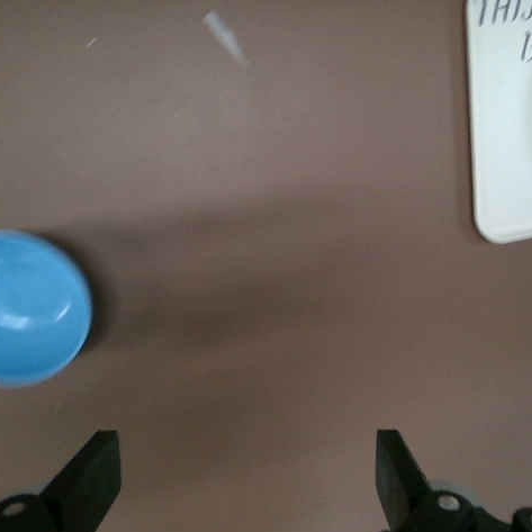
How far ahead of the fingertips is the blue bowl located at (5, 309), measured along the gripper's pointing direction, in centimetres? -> Roughly 23.7 cm
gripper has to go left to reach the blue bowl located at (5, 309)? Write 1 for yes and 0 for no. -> 1
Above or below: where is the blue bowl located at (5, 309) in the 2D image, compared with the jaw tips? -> Above
